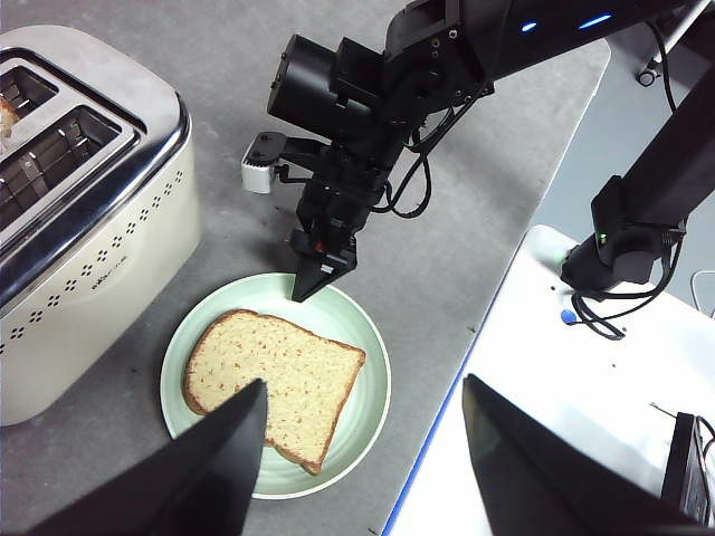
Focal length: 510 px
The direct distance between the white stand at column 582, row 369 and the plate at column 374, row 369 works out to 238 millimeters.
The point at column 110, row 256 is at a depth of 346 millimeters.
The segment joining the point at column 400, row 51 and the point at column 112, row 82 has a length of 203 millimeters.
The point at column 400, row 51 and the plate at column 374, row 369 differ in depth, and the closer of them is the point at column 400, row 51.
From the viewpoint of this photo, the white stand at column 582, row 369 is 552 millimeters away.
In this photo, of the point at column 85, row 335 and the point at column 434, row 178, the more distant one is the point at column 434, row 178.
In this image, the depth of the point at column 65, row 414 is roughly 422 millimeters.
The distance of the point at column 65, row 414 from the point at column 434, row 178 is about 461 millimeters.
